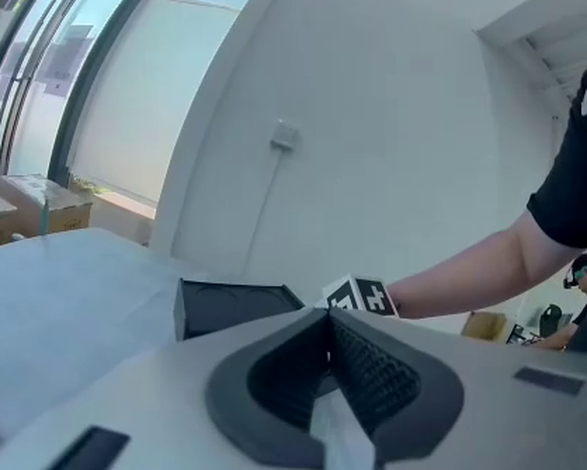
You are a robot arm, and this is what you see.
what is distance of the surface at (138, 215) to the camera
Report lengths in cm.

It's roughly 112.7 centimeters from the lens.

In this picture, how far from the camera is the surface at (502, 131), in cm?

I'd estimate 83.9 centimeters.

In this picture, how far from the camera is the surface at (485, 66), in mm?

About 732 millimeters.

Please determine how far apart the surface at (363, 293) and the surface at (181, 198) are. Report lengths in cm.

The distance is about 74.2 centimeters.

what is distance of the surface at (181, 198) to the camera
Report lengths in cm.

It's 75.3 centimeters away.

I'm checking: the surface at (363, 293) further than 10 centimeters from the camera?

Yes

